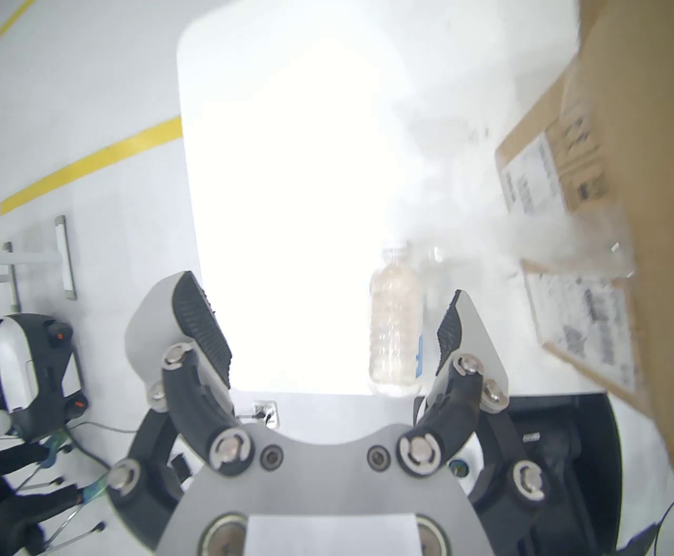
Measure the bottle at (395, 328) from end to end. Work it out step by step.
Real span ~ 20.5 cm
Edge pixels: (395, 396), (397, 242)
Apparent span = sqrt((397 - 395)**2 + (396 - 242)**2) = 154 px
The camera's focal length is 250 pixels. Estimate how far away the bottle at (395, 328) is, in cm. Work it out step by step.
Depth = focal length * real span / apparent span = 250 * 20.5 / 154 = 33.3 cm
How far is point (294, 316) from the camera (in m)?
0.364
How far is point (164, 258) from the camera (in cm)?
117.5
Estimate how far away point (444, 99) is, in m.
0.290
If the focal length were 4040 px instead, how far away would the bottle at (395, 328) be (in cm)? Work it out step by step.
Depth = focal length * real span / apparent span = 4040 * 20.5 / 154 = 537.8 cm
